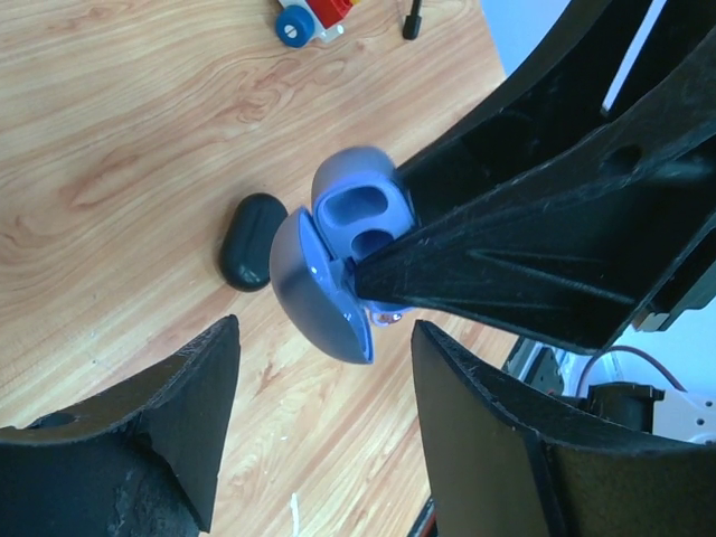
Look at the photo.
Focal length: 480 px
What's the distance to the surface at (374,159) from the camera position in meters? Approx. 0.143 m
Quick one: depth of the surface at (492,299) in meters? Approx. 0.157 m
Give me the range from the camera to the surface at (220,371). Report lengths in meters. Approx. 0.117 m
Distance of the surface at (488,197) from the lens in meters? Approx. 0.137 m
